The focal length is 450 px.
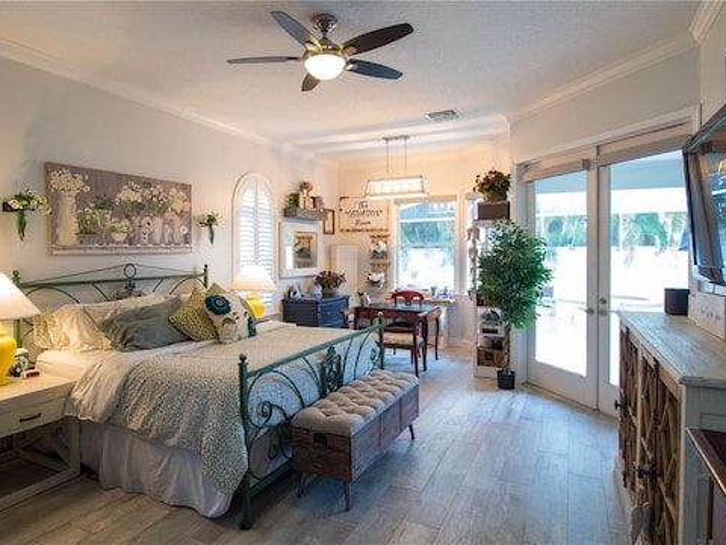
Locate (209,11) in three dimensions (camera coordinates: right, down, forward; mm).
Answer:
(-957, -1620, 2720)

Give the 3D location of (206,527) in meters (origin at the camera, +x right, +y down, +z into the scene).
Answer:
(-0.86, 1.40, 2.40)

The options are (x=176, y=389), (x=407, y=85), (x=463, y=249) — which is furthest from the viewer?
(x=463, y=249)

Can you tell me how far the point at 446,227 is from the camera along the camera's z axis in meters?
7.10

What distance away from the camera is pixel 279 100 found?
4370mm

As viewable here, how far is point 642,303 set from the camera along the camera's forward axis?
12.9ft

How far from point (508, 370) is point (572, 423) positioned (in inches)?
40.6

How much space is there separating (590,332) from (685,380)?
10.2ft

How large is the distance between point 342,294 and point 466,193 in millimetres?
2486

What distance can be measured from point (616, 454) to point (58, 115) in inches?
194

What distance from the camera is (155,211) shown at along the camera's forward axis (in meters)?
4.20

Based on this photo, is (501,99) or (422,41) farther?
(501,99)

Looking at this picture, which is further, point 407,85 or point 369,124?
point 369,124

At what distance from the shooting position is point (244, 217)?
5453 millimetres

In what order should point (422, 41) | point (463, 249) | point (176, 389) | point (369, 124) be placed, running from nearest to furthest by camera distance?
point (176, 389), point (422, 41), point (369, 124), point (463, 249)

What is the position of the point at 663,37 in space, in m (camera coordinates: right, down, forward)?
(2.11, -1.66, 3.30)

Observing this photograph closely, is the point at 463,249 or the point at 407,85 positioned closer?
the point at 407,85

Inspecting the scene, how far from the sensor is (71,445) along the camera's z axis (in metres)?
2.89

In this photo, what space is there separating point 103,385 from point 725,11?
4.35 m

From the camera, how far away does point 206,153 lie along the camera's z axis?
487cm

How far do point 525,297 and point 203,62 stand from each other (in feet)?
11.9

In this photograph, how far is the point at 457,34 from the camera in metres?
3.13

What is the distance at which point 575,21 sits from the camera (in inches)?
120
